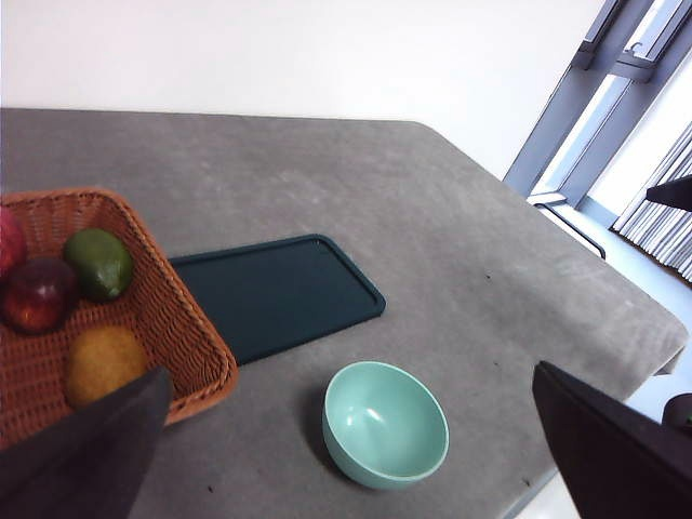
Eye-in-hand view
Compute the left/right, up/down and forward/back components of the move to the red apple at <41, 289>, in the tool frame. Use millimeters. 261mm left, 95mm down, 270mm forward.
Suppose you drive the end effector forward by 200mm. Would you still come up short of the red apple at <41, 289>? yes
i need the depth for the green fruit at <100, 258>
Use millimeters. About 461mm.
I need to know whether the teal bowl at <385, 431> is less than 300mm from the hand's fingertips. no
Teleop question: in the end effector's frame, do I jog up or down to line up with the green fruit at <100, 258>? Down.
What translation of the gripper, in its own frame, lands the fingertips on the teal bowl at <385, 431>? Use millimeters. 30mm right, 264mm down, 297mm forward.
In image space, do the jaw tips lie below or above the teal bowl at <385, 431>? Above.
